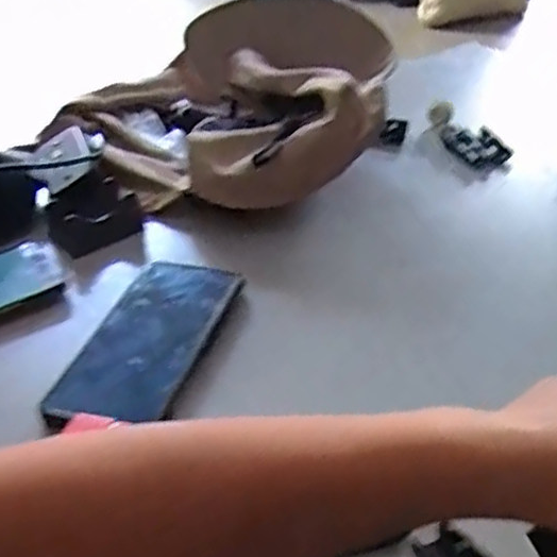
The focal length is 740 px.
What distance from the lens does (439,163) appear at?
0.717 m

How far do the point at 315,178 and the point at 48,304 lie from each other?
0.235m

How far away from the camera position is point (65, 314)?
0.543m

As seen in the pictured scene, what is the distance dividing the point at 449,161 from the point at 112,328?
37.8 cm

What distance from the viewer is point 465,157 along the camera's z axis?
722 millimetres

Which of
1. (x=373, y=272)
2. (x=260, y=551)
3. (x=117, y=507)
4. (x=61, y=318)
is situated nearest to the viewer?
(x=117, y=507)

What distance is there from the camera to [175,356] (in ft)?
1.595

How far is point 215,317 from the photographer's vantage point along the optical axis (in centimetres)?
51.4

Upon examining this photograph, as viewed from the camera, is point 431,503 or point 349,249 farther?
point 349,249

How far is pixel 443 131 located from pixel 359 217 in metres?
0.186

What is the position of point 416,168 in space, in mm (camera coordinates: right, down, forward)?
(129, -103, 706)

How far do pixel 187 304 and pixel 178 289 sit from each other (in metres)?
0.024

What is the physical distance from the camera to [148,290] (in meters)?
0.541

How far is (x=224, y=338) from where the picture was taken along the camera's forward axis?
0.512 metres

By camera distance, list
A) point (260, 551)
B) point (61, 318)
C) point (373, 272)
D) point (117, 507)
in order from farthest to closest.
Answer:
point (373, 272)
point (61, 318)
point (260, 551)
point (117, 507)

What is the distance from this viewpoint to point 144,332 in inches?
19.90

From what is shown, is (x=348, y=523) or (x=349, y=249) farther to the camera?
(x=349, y=249)

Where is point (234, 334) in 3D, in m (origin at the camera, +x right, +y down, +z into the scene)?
(-0.031, 0.039, 0.517)

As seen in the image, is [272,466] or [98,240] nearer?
[272,466]

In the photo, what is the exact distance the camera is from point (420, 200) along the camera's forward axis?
657mm

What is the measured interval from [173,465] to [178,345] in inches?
10.38

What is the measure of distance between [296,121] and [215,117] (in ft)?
0.445

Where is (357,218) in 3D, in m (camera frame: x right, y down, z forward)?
(0.065, -0.050, 0.622)
